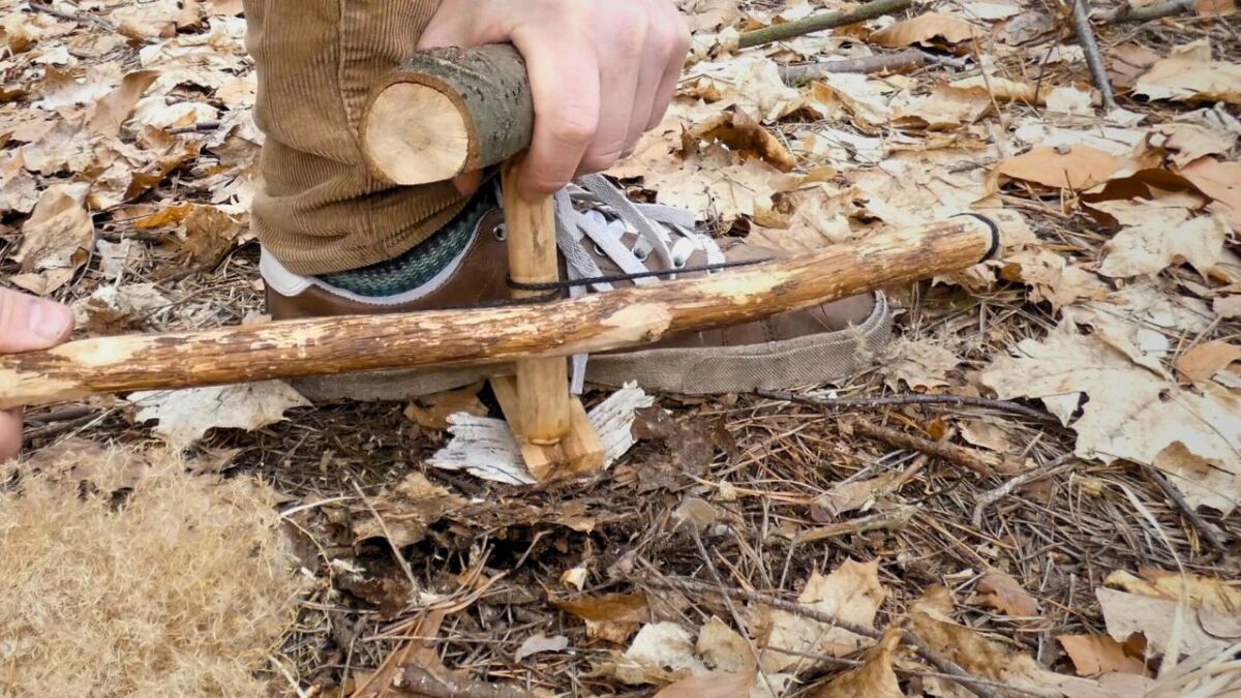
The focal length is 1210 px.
Camera-to-brown leather boot at (594, 258) range?
561 millimeters
Estimate how far from the lens the boot sole at (658, 368) is.
566 millimeters
In this picture, how far from the camera is the fallen stick on ground at (906, 400)?
557 millimeters
please estimate depth for point (37, 335)
444 millimeters
What's the distance to point (303, 550) from the camera position?
463 millimeters
